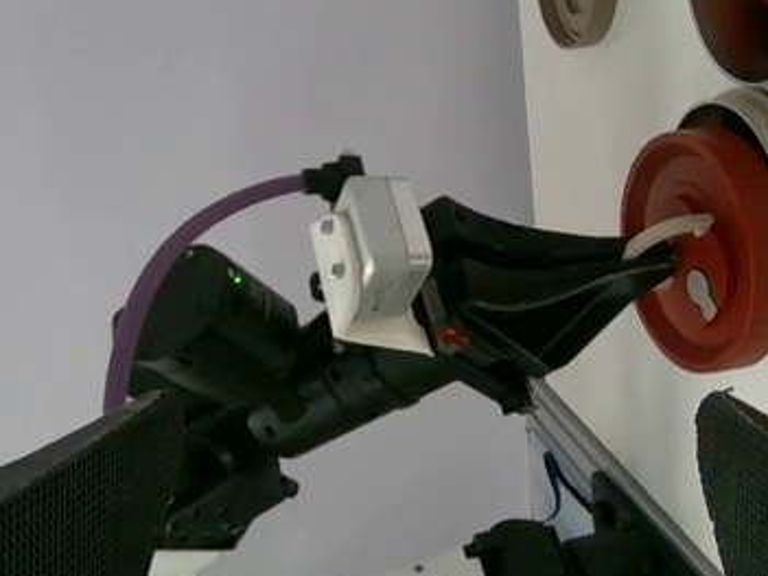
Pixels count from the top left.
How far forward, along the gripper's axis, is the red lid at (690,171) from the tips of the jaws?
21.2 cm.
From the wrist camera, does the red lid show up left or right of the gripper?
Right.
